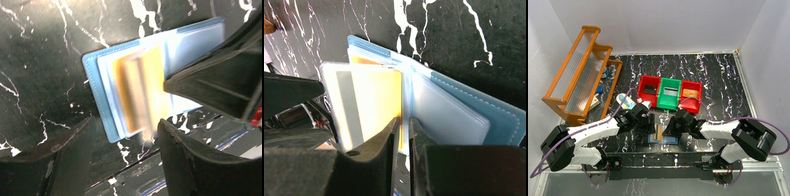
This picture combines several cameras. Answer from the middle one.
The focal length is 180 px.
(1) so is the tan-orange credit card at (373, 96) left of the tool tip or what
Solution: Yep
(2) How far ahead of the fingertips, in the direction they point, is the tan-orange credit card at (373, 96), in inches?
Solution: 0.5 inches
